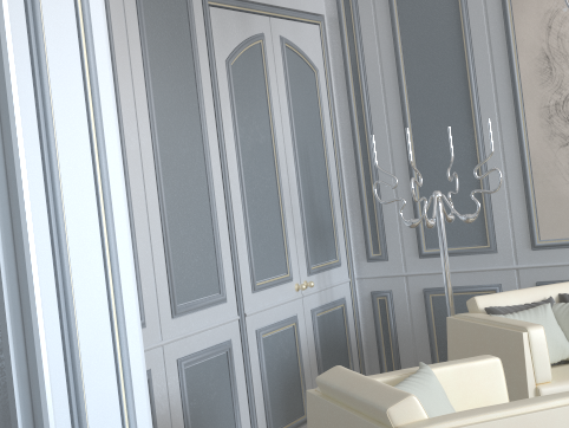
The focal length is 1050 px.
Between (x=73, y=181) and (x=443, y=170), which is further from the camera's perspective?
(x=443, y=170)

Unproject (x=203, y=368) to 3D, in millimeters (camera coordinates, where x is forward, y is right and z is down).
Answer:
(4248, -325, 618)

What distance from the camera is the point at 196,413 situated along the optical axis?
418 cm

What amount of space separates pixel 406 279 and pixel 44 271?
12.2ft

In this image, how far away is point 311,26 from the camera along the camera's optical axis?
541cm

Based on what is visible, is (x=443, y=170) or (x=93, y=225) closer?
(x=93, y=225)

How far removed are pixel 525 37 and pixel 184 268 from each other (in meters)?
2.11

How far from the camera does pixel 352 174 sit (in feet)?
18.3

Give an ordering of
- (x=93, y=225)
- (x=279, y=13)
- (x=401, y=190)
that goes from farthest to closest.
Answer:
(x=401, y=190)
(x=279, y=13)
(x=93, y=225)

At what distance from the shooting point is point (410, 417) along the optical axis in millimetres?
2793

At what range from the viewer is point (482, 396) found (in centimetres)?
350

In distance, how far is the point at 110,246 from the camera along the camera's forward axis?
6.92 ft

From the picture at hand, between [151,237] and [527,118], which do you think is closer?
[151,237]

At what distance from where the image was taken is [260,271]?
4719 mm

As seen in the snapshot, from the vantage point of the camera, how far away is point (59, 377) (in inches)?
77.1

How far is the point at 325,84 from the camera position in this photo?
5497 millimetres

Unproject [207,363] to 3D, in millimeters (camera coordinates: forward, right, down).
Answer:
(4274, -313, 603)

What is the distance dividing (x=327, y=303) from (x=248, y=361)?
87 cm

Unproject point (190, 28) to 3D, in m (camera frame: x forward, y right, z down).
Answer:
(4.37, -0.40, -0.78)

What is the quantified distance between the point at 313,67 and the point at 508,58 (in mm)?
985

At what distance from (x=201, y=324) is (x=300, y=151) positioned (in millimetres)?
1257

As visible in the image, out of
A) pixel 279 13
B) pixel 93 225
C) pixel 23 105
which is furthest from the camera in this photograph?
pixel 279 13

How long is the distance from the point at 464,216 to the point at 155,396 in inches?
65.6
